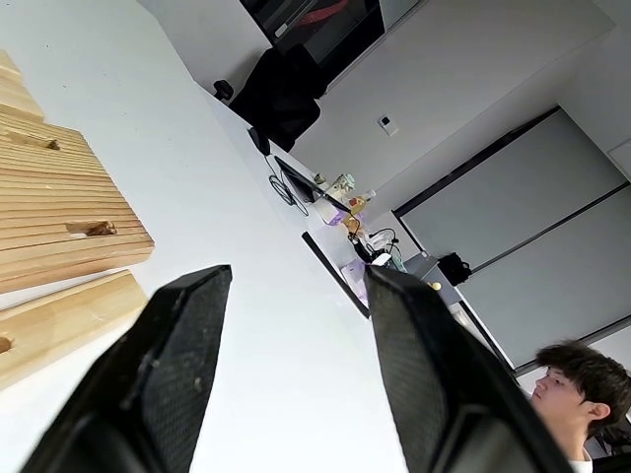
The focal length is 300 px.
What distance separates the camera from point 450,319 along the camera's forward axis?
0.068 meters

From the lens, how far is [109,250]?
203 mm

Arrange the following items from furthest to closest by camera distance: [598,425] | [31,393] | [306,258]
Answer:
[598,425], [306,258], [31,393]

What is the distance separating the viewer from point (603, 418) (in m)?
0.700

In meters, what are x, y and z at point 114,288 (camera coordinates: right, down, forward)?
(-0.127, 0.023, 0.196)

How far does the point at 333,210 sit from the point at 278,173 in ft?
0.751

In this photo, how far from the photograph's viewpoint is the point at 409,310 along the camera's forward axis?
0.228ft

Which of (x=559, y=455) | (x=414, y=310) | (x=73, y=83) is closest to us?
(x=559, y=455)

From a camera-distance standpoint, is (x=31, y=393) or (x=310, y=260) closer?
(x=31, y=393)

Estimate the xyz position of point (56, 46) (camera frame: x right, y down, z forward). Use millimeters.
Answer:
(-276, -227, 321)

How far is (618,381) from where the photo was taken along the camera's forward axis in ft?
2.347

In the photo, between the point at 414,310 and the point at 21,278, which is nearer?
the point at 414,310

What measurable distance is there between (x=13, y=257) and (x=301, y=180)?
2.275 feet

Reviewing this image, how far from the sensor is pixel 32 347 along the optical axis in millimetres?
145

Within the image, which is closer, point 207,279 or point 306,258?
point 207,279

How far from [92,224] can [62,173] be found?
0.042m

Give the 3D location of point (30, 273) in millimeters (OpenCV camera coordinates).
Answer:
(-151, 11, 161)

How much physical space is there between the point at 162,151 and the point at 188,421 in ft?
1.222

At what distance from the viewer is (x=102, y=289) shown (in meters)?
0.188

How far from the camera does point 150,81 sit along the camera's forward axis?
1.475 ft

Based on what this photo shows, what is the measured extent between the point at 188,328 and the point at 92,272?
17.6 cm

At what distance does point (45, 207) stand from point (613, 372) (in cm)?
111.5

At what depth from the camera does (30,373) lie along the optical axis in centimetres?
14.7
